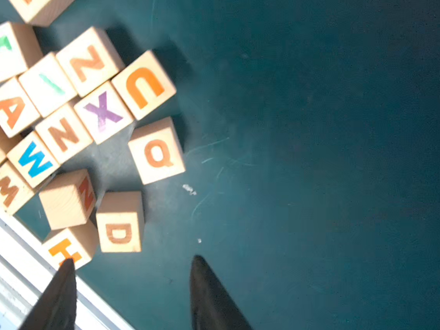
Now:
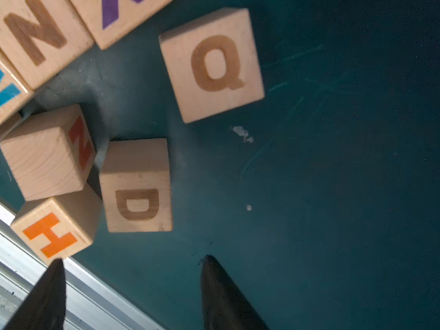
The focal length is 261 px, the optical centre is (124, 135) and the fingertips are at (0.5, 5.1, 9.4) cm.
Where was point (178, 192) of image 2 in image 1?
[151, 227]
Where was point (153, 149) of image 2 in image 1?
[131, 198]
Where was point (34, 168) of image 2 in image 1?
[58, 209]
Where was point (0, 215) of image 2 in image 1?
[31, 242]
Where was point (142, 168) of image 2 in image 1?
[121, 210]
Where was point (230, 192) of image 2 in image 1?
[185, 228]
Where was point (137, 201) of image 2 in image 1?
[118, 231]
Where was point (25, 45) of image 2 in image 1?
[57, 142]
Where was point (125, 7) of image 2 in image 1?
[109, 124]
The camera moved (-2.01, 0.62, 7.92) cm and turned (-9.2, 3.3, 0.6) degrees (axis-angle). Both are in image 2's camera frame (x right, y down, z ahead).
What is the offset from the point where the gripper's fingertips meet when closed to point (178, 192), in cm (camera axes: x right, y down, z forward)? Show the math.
Match in image 1: (151, 227)
Lens distortion: small
With the camera's turn undone = (151, 227) rotated by (9.2, -3.3, -0.6) degrees = (136, 182)
Shift in x = 136 - 178 = -42 px
Pixels from centre = 136 - 124 = 12 px
Depth = (focal length × move right - pixels from centre × move ahead) / shift = (261 × (-2.01) - 12 × 7.92) / (-42) = (-524.61 - 95.04) / (-42) = -619.65 / (-42) = 14.8 cm
Right of the camera ≈ 3.1 cm
Down from the camera ≈ 3.0 cm
From the fingertips = (right, down, depth) - fingertips = (3.1, 3.0, 14.8) - (0.5, 5.1, 9.4) = (2.6, -2.1, 5.4) cm
Between the fingers? no
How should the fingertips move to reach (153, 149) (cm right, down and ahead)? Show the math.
Match in image 1: (131, 198)
Lens distortion: small
With the camera's turn undone = (131, 198) rotated by (9.2, -3.3, -0.6) degrees = (116, 155)
Shift in x = 116 - 153 = -37 px
Pixels from centre = 116 - 124 = -8 px
Depth = (focal length × move right - pixels from centre × move ahead) / shift = (261 × (-2.01) - (-8) × 7.92) / (-37) = (-524.61 - (-63.36)) / (-37) = -461.25 / (-37) = 12.5 cm
Right of the camera = (x - centre x) × depth / focal length = (153 - 124) × 12.5 / 261 = 1.4 cm
Down from the camera = (y - centre y) × depth / focal length = (149 - 135) × 12.5 / 261 = 0.7 cm
From the fingertips = (right, down, depth) - fingertips = (1.4, 0.7, 12.5) - (0.5, 5.1, 9.4) = (0.9, -4.4, 3.1) cm
Between the fingers? no
